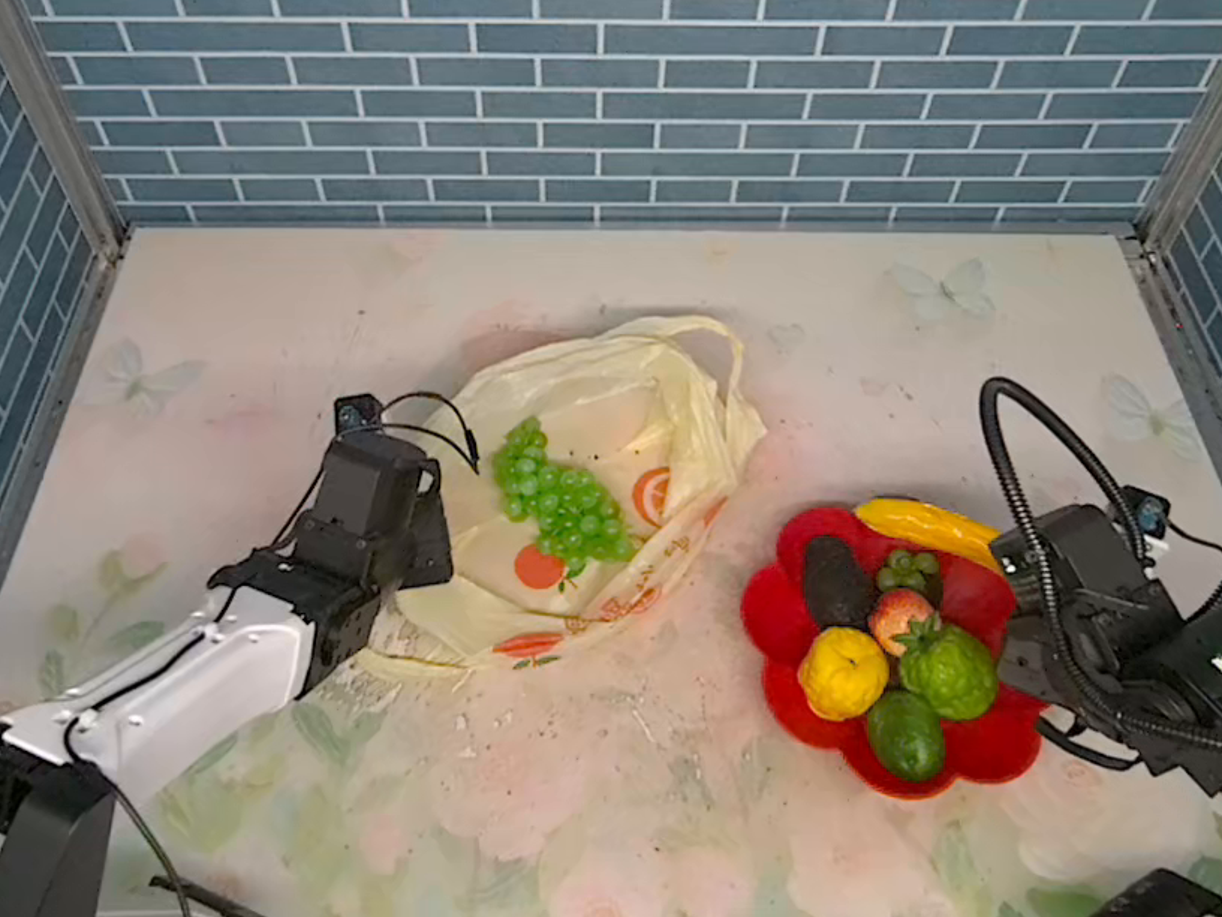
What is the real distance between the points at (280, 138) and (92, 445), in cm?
36.6
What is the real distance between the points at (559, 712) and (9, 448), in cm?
61.1
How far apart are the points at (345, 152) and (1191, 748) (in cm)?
95.0
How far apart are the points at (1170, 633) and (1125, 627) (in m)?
0.03
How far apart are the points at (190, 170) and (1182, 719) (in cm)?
106.2
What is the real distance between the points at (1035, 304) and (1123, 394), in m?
0.14
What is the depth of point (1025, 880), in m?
0.82
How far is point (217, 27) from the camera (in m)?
1.07
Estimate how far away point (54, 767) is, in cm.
45.5
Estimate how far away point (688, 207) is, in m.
1.26
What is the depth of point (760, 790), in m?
0.85
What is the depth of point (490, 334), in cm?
114.3
